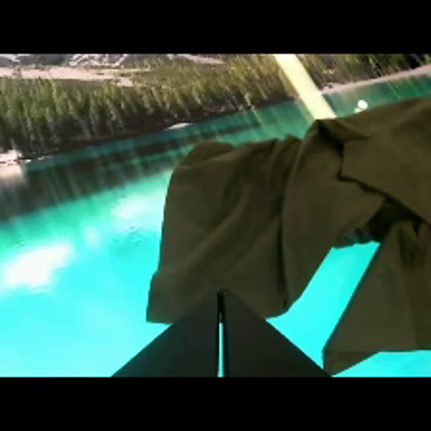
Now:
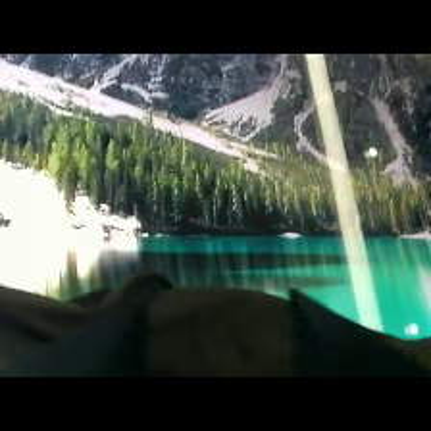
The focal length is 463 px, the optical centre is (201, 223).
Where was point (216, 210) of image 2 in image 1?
[95, 124]
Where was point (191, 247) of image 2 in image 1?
[77, 155]
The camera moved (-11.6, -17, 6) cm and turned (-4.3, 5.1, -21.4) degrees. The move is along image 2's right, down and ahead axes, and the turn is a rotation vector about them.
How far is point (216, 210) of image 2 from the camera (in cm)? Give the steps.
Same point in image 1: (95, 124)
Lens distortion: small
With the camera's turn undone = (95, 124) rotated by (4.3, -5.1, 21.4) degrees = (101, 44)
Shift in y = 44 − 210 = -166 px
Pixels from centre = 44 − 223 = -179 px
Depth = (focal length × move down − pixels from centre × move ahead) ÷ shift = (463 × (-17) − (-179) × 6) ÷ (-166) = (-7871 − (-1074)) ÷ (-166) = -6797 ÷ (-166) = 40.9 cm
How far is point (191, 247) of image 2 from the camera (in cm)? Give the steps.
Same point in image 1: (77, 155)
Lens distortion: small
With the camera's turn undone = (77, 155) rotated by (4.3, -5.1, 21.4) degrees = (72, 67)
Shift in y = 67 − 247 = -180 px
Pixels from centre = 67 − 223 = -156 px
Depth = (focal length × move down − pixels from centre × move ahead) ÷ shift = (463 × (-17) − (-156) × 6) ÷ (-180) = (-7871 − (-936)) ÷ (-180) = -6935 ÷ (-180) = 38.5 cm
